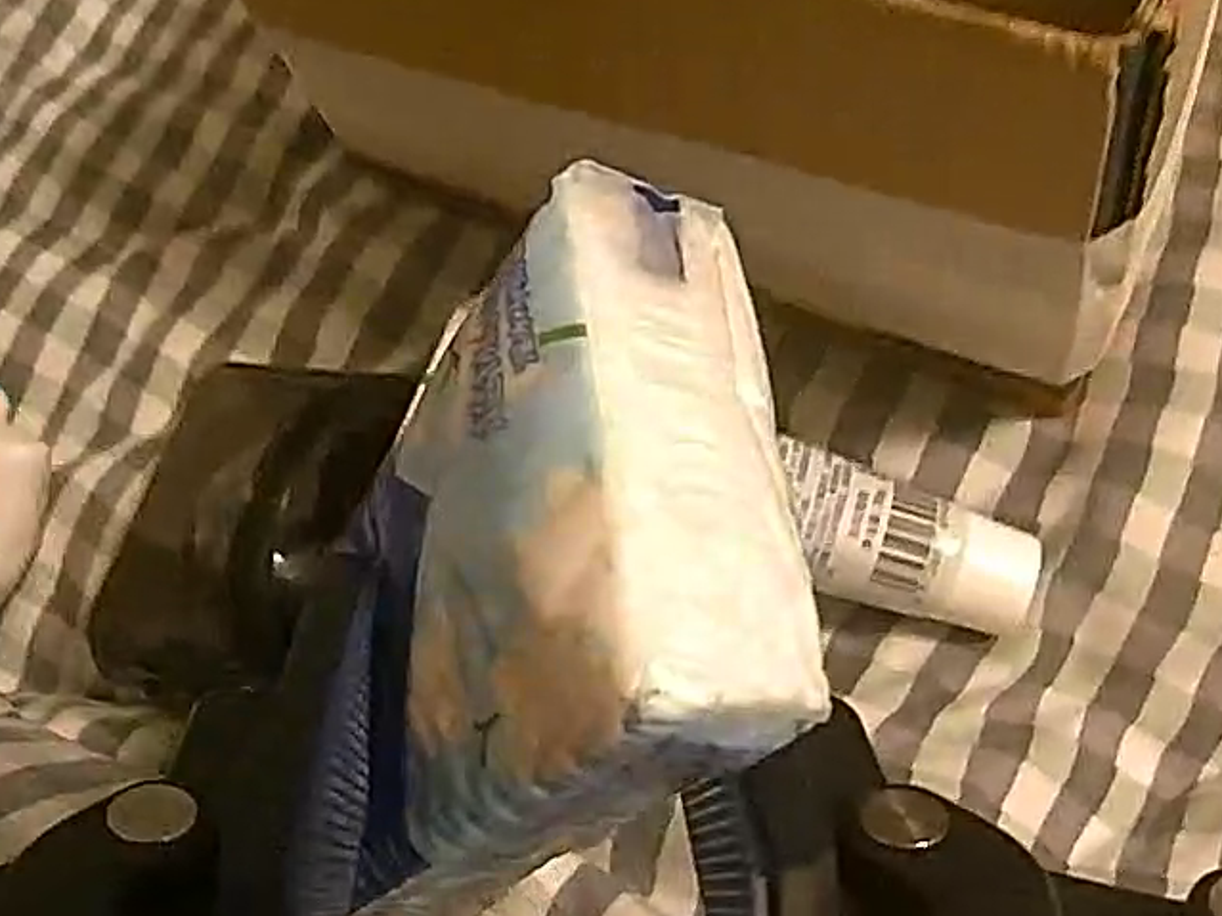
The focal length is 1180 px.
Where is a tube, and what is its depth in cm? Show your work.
Pixel: (882, 544)
Endpoints: (876, 607), (919, 490)
Size in the image = sqrt((919 - 876)^2 + (607 - 490)^2) = 125 px
True size: about 2.1 cm
Distance from the camera = focal length * true size / size in the image = 1180 * 2.1 / 125 = 19.8 cm
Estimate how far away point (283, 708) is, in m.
0.087
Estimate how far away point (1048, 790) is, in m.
0.177
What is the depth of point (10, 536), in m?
0.190
